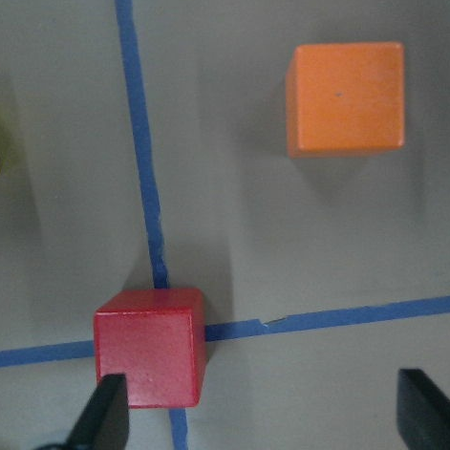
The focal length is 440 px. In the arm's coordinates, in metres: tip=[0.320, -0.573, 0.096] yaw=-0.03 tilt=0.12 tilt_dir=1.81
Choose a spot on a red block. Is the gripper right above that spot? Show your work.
Red block: pixel (149, 331)
Where the gripper would land: (253, 319)
Gap right in the picture ~ -0.050 m
Gap up in the picture ~ 0.006 m (measured parallel to the ground, though from here the point appears below the landing spot)
Picture right, in the arm's axes = (cos(yaw), sin(yaw)) = (cos(-0.03), sin(-0.03)) = (1.000, -0.030)
Picture up, in the arm's axes = (-sin(yaw), cos(yaw)) = (0.030, 1.000)
Move = gap right * picture right + gap up * picture up = -0.050 * (1.000, -0.030) + 0.006 * (0.030, 1.000) = (-0.050, 0.007) m
Target = tip + move = (0.320, -0.573) + (-0.050, 0.007) = (0.270, -0.566) m
Distance to move = sqrt((-0.050)**2 + 0.007**2) = 0.050 m
Lined up (within 0.02 m)? 0.050 >= 0.02, so no
